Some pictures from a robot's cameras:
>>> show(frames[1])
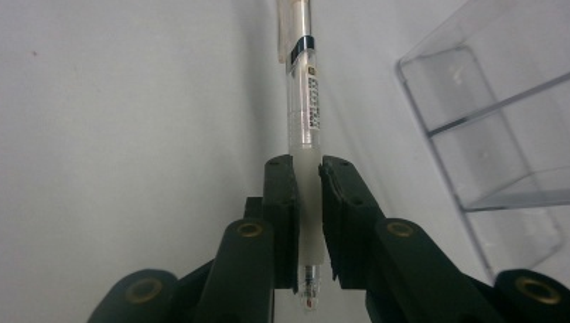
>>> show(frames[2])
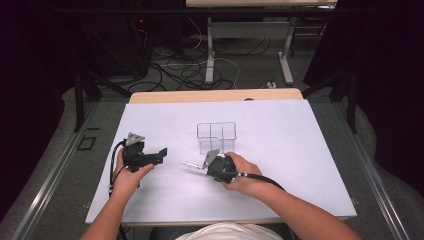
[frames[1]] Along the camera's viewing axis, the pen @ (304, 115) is 89 millimetres out.
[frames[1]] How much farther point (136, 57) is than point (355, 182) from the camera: 46 millimetres.
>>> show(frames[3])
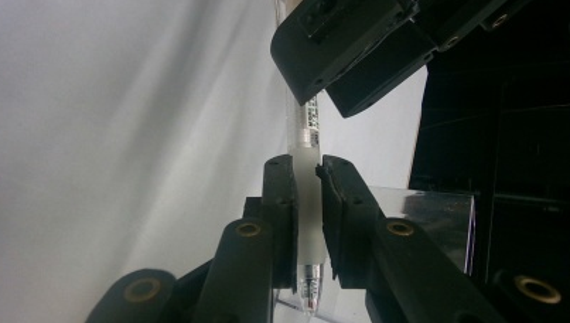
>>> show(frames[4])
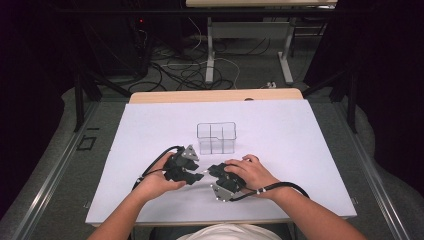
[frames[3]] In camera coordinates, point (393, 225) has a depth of 71 millimetres.
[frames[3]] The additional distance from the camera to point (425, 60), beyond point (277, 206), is 44 millimetres.
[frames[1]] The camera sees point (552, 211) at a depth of 172 millimetres.
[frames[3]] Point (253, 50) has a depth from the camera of 165 millimetres.
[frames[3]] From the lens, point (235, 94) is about 156 millimetres away.
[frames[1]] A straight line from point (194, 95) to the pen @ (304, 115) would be 63 millimetres long.
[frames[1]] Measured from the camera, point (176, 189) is 120 millimetres away.
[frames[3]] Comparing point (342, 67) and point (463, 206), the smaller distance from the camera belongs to point (342, 67).
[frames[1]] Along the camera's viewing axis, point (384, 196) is 145 millimetres out.
